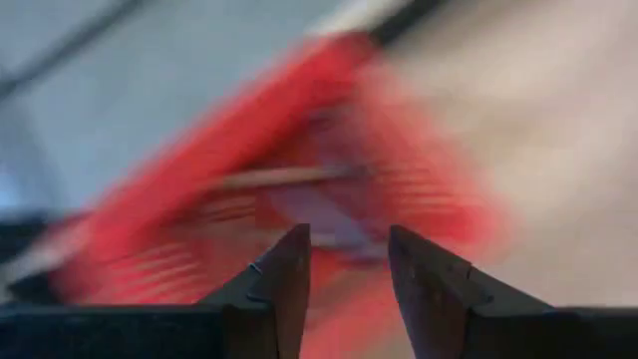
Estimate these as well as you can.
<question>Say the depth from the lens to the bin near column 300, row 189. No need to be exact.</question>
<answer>The distance from the camera to the bin near column 300, row 189 is 19 cm.</answer>
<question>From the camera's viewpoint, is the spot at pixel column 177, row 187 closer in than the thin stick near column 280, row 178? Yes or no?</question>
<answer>yes</answer>
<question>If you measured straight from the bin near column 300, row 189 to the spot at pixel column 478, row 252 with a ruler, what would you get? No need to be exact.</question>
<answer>Straight-line distance, the bin near column 300, row 189 to the spot at pixel column 478, row 252: 11 cm.</answer>
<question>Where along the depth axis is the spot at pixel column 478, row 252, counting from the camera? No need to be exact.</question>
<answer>From where the picture was taken, the spot at pixel column 478, row 252 is about 18 cm away.</answer>
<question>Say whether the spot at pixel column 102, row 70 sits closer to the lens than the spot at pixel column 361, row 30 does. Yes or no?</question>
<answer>no</answer>
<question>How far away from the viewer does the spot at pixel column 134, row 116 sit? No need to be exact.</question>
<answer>By my estimate, the spot at pixel column 134, row 116 is 22 cm from the camera.</answer>
